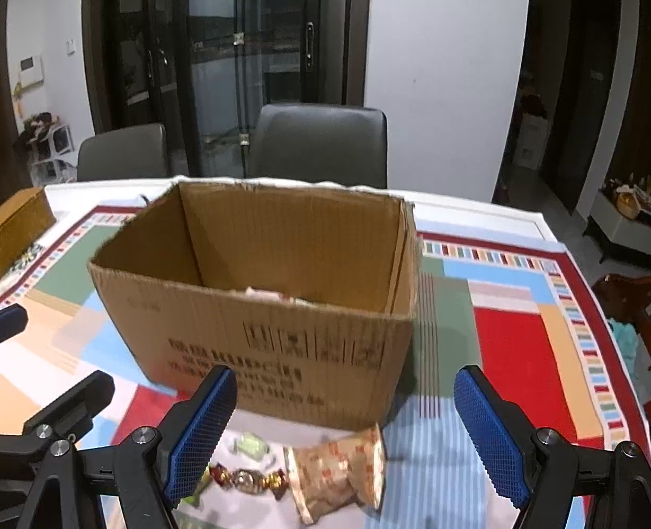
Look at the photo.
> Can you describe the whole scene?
An open brown cardboard box stands on a table covered with a multicoloured patterned cloth, with several wrapped snacks lying in front of it. Black gripper fingers with blue textured pads reach in from the bottom of the view. Behind the table are dark chairs, dark-framed glass doors and pale walls.
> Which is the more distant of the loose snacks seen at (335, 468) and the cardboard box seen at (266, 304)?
the loose snacks
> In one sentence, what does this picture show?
A robot gripper is open over a table with a colourful patterned cloth, facing a few wrapped snacks and an open cardboard box.
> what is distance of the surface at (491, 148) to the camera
about 45.1 in
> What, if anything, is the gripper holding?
Nothing; its jaws are open.
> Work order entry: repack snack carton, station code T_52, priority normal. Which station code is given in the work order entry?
The station code is T_52.
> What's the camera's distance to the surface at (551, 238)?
about 20.1 in
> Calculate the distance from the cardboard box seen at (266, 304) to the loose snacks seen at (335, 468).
about 5.1 in
